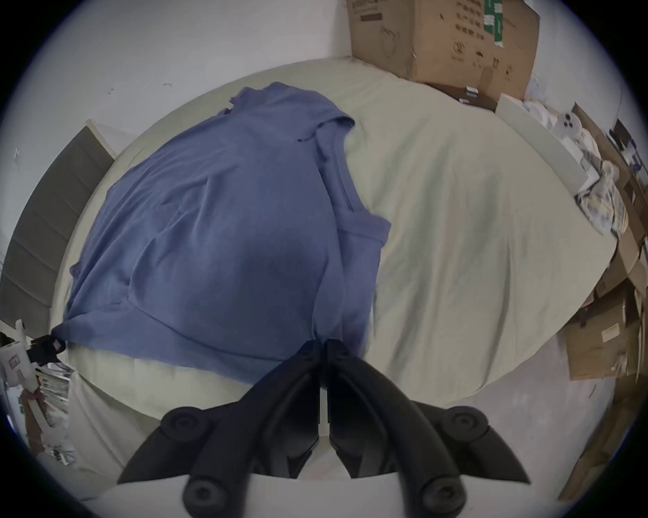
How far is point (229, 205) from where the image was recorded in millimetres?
183

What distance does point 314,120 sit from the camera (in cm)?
23.5

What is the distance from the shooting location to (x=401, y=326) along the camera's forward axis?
0.119 metres

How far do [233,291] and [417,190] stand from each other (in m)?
0.187

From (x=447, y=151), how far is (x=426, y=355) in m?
0.232

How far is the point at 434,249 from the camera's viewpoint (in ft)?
0.456

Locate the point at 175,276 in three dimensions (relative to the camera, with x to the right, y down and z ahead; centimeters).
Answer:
(-15.0, 1.8, 16.4)

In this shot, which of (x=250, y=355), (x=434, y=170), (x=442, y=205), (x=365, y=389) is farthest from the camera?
(x=434, y=170)

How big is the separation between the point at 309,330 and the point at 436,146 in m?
0.254

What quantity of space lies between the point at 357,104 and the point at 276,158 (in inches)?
7.78

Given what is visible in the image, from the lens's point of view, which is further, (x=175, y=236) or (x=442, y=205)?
(x=175, y=236)

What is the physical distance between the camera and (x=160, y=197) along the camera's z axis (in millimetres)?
214

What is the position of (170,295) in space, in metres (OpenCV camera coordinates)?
(-0.155, 0.037, 0.158)

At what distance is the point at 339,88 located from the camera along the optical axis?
1.049ft

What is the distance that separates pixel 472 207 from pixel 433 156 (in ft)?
0.262

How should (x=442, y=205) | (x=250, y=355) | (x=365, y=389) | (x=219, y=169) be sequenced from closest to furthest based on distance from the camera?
1. (x=365, y=389)
2. (x=250, y=355)
3. (x=442, y=205)
4. (x=219, y=169)

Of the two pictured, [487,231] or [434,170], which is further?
[434,170]

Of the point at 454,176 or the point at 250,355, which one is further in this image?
the point at 454,176

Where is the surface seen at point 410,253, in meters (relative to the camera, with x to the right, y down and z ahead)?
(0.065, -0.004, 0.141)

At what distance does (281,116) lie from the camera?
254 millimetres

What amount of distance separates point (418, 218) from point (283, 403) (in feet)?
0.524

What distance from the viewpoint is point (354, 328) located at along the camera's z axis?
12.4 centimetres

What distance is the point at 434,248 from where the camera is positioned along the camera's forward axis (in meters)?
0.139
